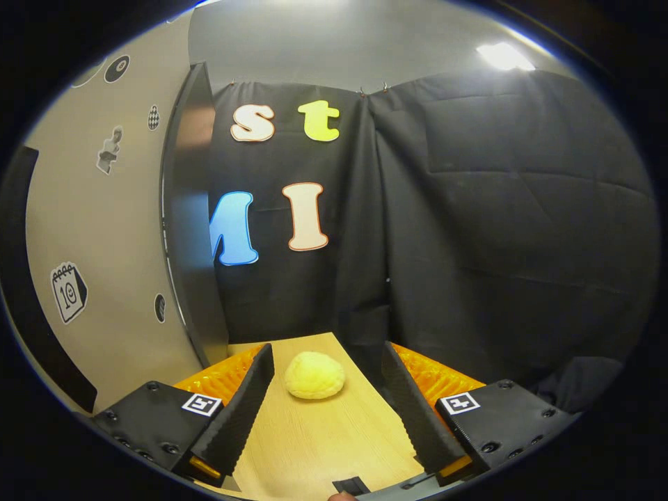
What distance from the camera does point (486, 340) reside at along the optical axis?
0.585m

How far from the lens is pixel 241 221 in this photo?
73.8 cm

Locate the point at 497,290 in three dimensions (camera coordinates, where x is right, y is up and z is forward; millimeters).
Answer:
(540, -144, 569)

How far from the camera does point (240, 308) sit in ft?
2.585

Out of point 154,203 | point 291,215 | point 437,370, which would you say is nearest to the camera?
point 437,370

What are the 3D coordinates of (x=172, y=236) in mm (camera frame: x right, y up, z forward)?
(-252, 27, 279)

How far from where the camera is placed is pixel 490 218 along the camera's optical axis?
574mm

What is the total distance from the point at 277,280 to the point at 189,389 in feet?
2.585

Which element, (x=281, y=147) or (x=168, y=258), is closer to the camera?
(x=168, y=258)

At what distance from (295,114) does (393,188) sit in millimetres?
580

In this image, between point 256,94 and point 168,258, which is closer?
point 168,258

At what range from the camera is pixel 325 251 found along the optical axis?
0.909 metres

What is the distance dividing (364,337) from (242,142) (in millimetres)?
1088

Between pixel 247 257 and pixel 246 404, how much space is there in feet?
2.460

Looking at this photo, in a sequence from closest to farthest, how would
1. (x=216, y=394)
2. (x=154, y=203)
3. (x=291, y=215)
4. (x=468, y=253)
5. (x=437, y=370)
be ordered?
(x=216, y=394) < (x=437, y=370) < (x=154, y=203) < (x=468, y=253) < (x=291, y=215)

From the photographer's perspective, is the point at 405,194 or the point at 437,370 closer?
the point at 437,370

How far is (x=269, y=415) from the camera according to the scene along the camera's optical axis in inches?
14.54

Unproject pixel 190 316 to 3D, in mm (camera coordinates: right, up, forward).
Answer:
(-246, -128, 304)

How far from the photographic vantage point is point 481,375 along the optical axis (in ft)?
1.877

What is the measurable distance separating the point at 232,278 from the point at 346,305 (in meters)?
0.508

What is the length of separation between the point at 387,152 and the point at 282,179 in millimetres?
463

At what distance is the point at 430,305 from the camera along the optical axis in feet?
2.467

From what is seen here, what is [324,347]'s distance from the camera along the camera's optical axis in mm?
697
